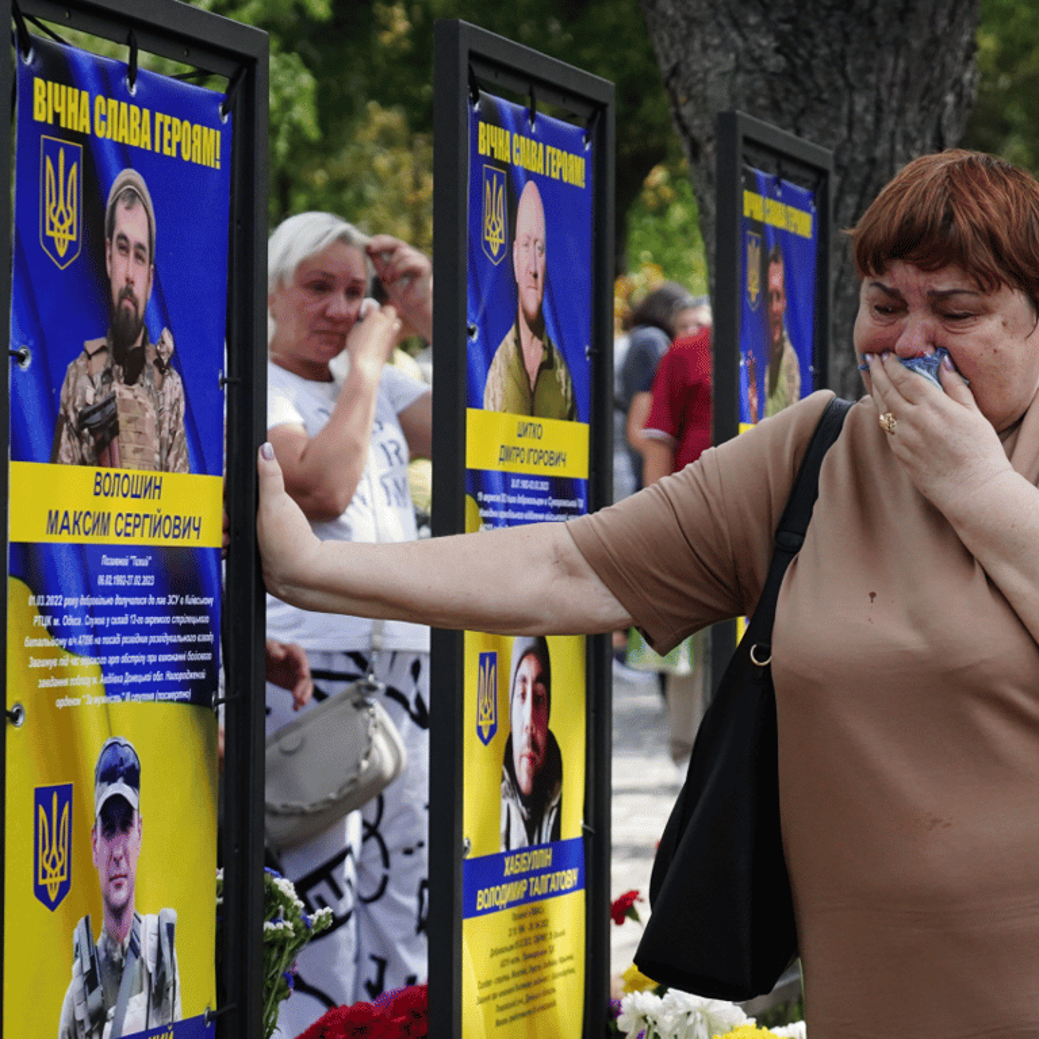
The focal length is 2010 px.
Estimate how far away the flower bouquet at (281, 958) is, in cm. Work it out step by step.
Endpoints: (271, 867), (270, 1038)
Real span: about 30.7 cm
Span in pixels = sqrt((271 - 270)^2 + (1038 - 867)^2) = 171 px
Distance = focal length * real span / span in pixels = 2010 * 30.7 / 171 = 360.9 cm
